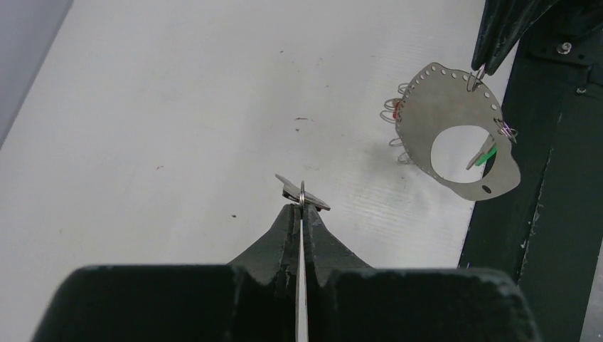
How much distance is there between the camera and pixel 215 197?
16.62 inches

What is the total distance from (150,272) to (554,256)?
420 mm

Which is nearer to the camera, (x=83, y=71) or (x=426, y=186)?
(x=426, y=186)

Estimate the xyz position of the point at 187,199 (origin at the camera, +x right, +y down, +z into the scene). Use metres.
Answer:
(-0.165, 0.038, 0.430)

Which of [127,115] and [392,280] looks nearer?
[392,280]

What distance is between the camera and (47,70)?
529 millimetres

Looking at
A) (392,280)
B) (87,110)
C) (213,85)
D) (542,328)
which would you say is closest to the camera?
(392,280)

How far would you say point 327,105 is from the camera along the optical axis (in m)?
0.416

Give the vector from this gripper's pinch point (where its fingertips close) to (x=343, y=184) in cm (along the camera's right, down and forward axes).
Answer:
(4.9, -0.4, 24.2)

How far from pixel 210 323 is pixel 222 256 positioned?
0.398 m

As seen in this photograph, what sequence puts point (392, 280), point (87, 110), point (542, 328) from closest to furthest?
1. point (392, 280)
2. point (542, 328)
3. point (87, 110)

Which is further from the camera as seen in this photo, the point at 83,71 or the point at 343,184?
the point at 83,71

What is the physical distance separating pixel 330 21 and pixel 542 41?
0.878 ft

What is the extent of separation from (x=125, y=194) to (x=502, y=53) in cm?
47.9

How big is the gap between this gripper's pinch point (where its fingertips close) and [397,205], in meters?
0.252

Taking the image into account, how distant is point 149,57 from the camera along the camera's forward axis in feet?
1.614

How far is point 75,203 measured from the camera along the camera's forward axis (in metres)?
0.467

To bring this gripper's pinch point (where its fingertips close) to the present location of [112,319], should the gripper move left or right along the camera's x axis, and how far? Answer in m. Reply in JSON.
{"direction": "left", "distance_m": 0.018}

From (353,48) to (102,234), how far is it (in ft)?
1.469

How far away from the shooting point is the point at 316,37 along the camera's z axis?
0.440 m

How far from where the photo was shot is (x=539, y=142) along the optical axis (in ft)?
1.166

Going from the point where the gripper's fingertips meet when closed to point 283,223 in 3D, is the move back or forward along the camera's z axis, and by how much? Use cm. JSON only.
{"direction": "back", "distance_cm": 3.5}

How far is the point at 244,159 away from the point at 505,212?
0.326 metres

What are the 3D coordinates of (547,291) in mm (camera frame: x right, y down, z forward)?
(259, 126, 326)

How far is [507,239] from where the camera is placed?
0.344 meters

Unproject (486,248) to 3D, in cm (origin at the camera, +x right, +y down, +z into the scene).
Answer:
(20.3, 8.5, 34.6)

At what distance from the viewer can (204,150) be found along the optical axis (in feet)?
1.441
